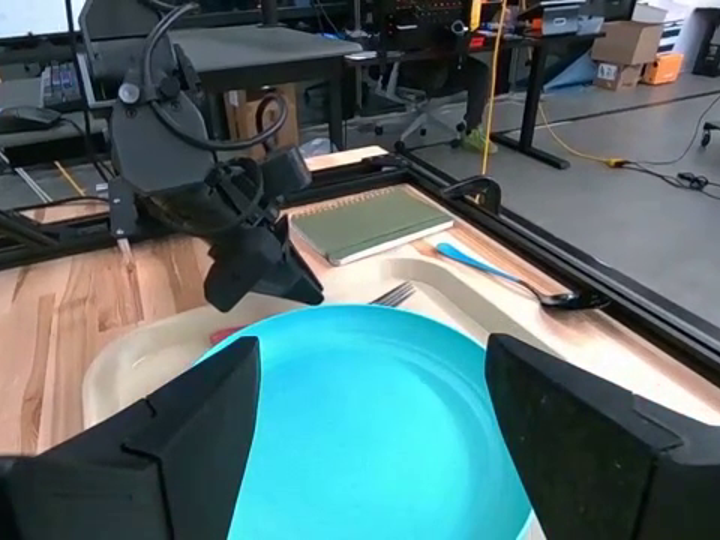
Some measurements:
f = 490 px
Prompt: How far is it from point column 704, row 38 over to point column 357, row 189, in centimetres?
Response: 579.3 cm.

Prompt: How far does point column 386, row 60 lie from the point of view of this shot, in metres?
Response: 2.383 m.

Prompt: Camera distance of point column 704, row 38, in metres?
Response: 4.948 m.

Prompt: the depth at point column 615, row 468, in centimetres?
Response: 6.7 cm.

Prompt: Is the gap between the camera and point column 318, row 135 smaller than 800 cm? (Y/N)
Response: Y.

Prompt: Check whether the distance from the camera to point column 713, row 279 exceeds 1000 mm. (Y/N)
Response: Y.

